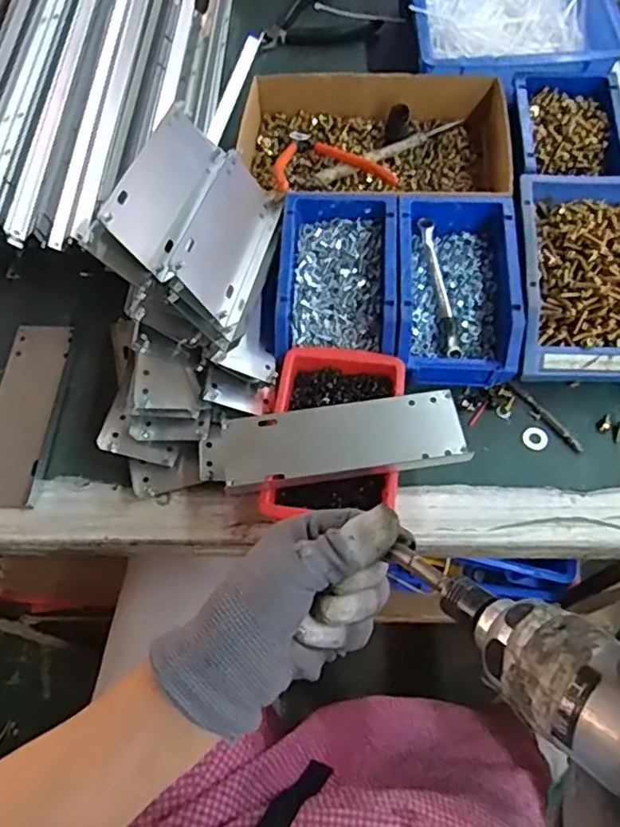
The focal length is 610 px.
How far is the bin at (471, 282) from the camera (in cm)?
53.8
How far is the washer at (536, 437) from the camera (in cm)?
52.0
